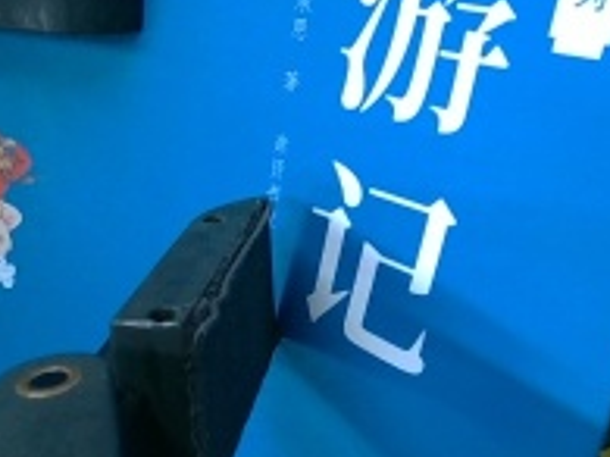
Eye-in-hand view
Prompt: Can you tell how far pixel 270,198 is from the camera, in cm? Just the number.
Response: 10.7

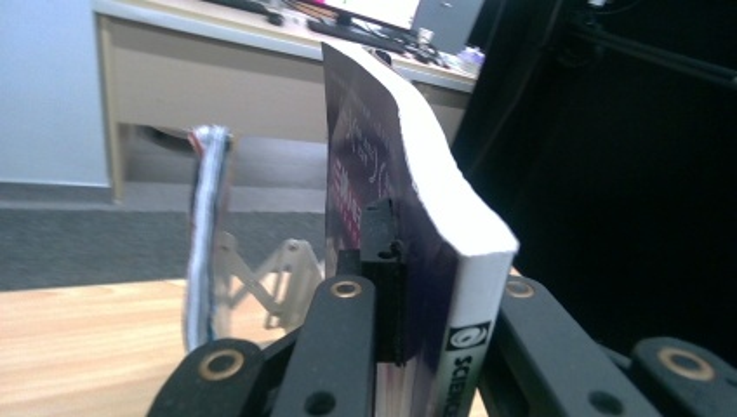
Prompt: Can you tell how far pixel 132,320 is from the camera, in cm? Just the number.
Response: 42.5

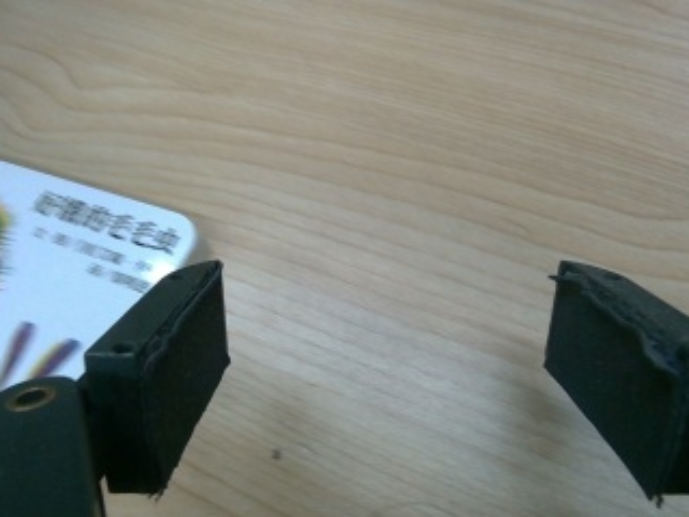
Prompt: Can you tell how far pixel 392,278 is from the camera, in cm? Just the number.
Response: 13.2

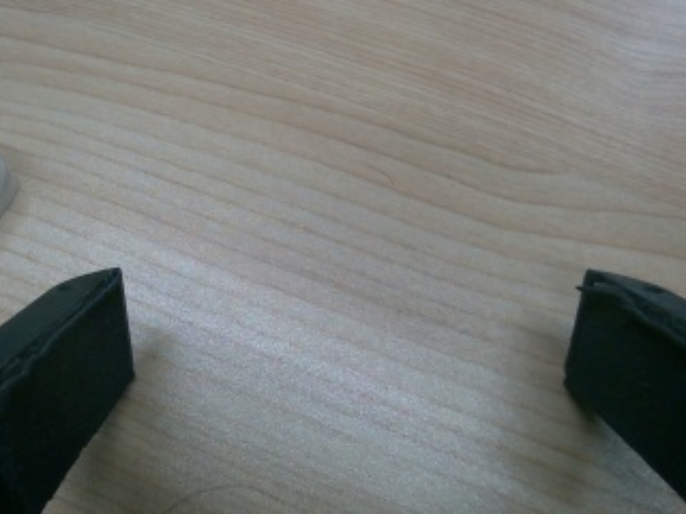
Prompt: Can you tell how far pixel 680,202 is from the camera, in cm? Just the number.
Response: 12.1

